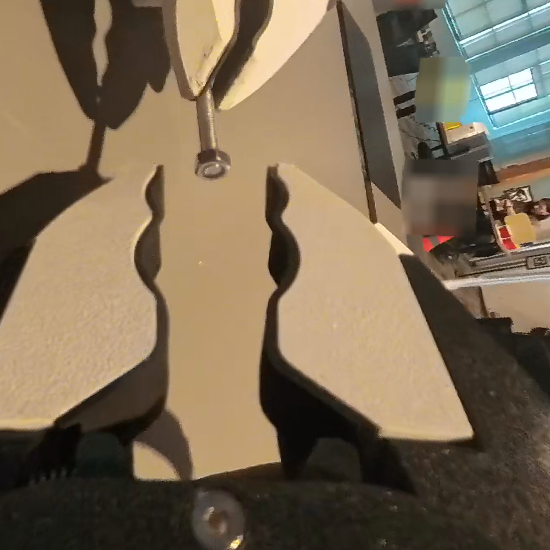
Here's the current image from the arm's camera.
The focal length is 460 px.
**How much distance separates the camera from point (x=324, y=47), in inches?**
17.1 inches

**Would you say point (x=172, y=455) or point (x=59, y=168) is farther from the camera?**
point (x=172, y=455)

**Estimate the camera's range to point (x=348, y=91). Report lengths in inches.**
19.0 inches

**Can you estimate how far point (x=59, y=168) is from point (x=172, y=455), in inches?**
4.3 inches

